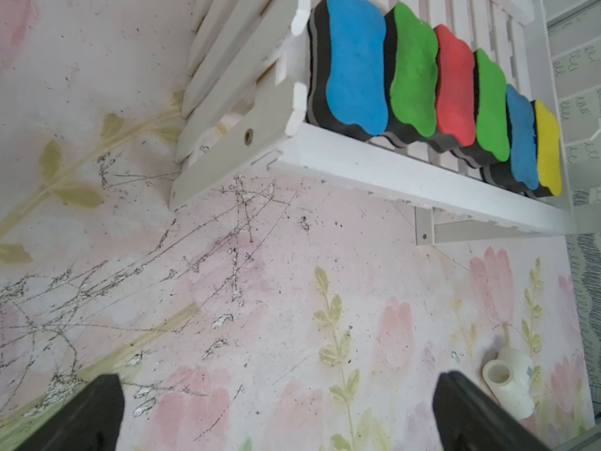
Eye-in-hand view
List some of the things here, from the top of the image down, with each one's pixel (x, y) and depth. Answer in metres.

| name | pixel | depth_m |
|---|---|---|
| green sponge eraser | [411, 45] | 0.184 |
| green sponge eraser | [491, 146] | 0.212 |
| blue sponge eraser | [523, 158] | 0.231 |

